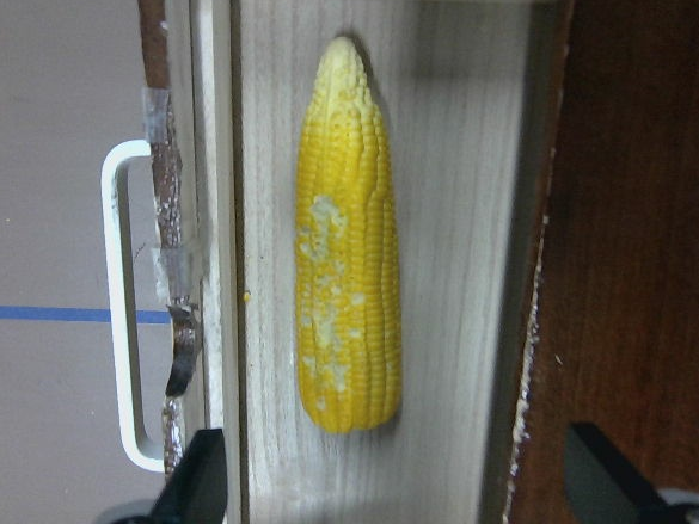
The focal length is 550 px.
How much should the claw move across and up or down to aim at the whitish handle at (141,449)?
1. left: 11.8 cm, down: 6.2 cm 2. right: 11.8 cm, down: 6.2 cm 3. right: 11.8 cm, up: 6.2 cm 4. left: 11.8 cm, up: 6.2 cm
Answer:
1.
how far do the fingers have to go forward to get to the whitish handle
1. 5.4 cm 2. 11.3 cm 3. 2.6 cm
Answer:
2.
